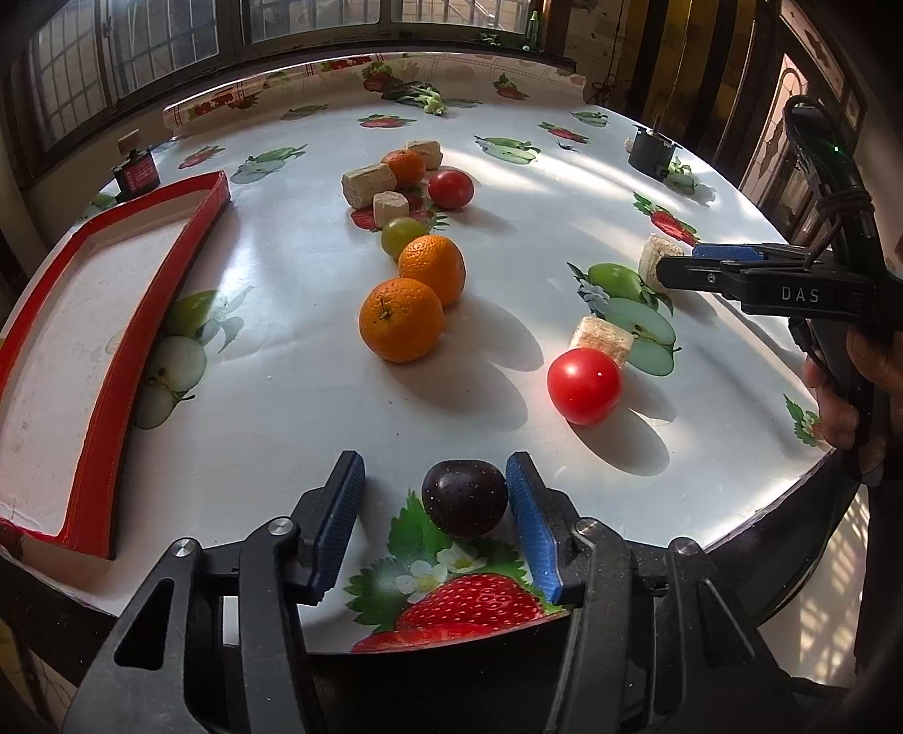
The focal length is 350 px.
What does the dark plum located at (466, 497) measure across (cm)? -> About 2.7 centimetres.
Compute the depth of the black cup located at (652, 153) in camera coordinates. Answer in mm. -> About 325 millimetres.
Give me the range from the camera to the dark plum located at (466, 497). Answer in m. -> About 0.100 metres.
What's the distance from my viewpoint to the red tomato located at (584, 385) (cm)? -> About 12.3 centimetres.
